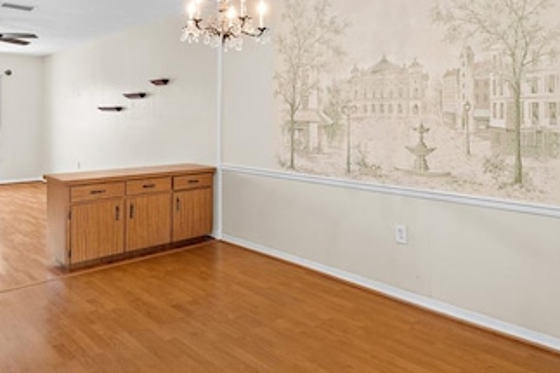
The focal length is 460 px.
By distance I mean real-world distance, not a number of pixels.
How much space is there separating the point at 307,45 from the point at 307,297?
6.81 feet

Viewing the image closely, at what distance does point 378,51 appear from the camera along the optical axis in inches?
139

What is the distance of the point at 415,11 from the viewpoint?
3.30m

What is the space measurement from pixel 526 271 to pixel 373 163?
1.20m

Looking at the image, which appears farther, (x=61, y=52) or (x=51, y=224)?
(x=61, y=52)

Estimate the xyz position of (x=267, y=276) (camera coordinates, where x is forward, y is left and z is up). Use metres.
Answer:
(4.02, 0.12, -0.72)

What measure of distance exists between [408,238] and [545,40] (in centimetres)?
157

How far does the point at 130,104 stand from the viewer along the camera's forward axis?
6.22 meters

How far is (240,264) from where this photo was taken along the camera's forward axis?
14.1 ft

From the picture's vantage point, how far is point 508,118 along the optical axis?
117 inches

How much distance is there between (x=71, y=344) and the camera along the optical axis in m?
2.78

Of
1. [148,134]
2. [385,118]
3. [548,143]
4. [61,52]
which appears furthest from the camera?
[61,52]

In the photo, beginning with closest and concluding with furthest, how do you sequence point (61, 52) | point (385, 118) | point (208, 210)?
point (385, 118) → point (208, 210) → point (61, 52)

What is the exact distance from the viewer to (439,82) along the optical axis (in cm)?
325

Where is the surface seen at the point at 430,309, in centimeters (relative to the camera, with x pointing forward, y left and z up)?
(346, -101, -81)

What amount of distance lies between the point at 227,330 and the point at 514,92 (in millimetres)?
2297

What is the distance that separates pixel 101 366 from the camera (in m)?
2.56

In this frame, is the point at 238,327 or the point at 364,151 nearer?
the point at 238,327

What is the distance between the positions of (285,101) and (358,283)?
1.67 meters

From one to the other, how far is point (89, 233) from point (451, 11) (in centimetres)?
340

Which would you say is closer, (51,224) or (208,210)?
(51,224)

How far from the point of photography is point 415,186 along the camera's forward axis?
11.4ft

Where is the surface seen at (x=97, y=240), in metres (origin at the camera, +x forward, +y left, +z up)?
(4.12, 1.64, -0.46)
